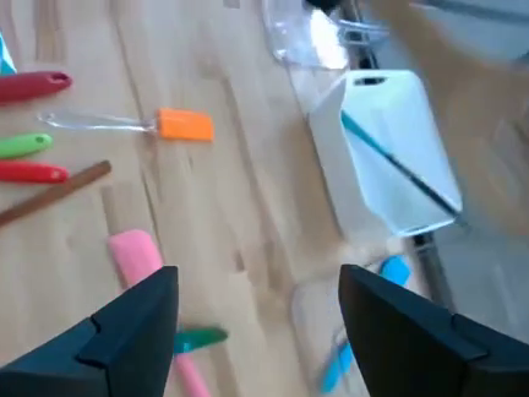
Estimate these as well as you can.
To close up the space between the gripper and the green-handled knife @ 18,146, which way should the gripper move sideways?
Left.
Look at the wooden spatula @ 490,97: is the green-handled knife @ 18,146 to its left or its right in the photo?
Left.
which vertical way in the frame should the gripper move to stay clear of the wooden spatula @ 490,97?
Down.
